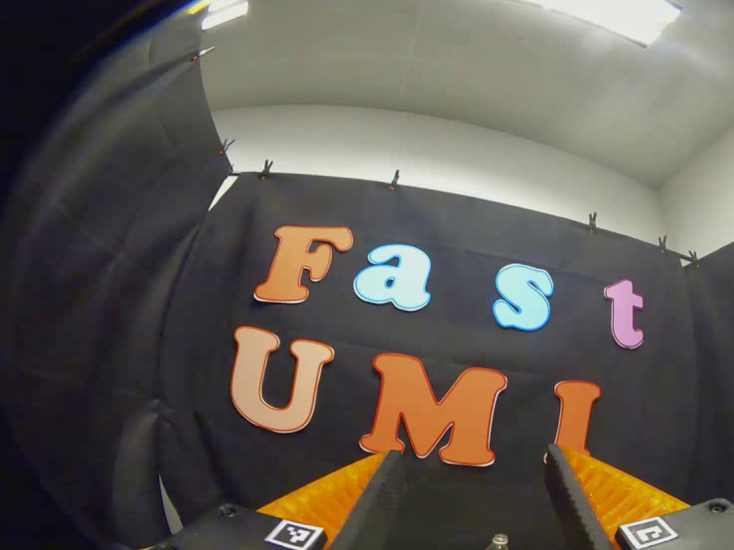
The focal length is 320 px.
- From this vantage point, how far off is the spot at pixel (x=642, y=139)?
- approximately 53.8 inches
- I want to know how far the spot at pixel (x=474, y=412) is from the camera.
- approximately 24.2 inches
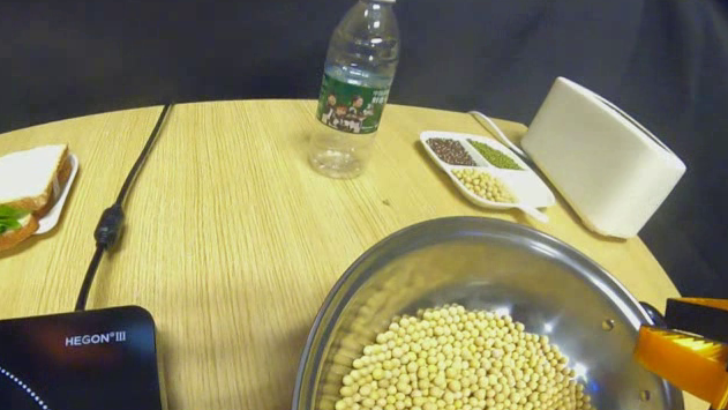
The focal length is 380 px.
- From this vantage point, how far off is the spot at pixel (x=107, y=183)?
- approximately 10.0 inches
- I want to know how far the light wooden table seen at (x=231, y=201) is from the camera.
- approximately 10.7 inches
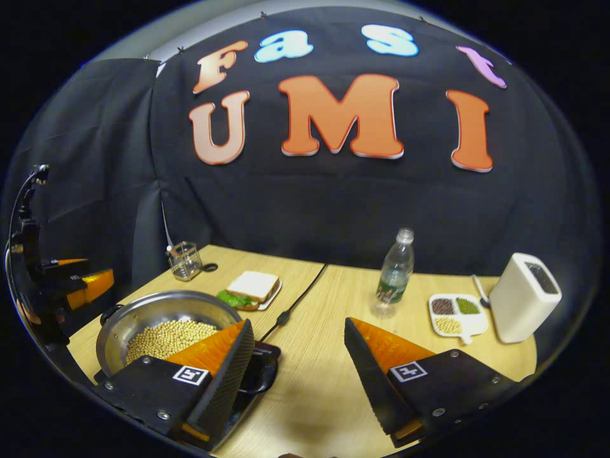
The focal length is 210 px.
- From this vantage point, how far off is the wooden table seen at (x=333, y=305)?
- approximately 17.9 inches
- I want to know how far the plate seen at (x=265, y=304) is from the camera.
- approximately 17.7 inches
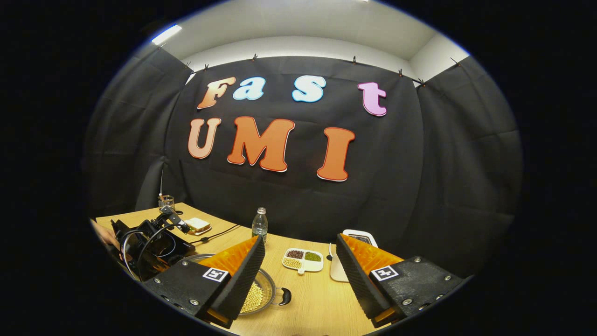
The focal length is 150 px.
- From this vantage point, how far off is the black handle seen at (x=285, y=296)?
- approximately 11.8 inches
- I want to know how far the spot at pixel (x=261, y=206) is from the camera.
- approximately 30.2 inches
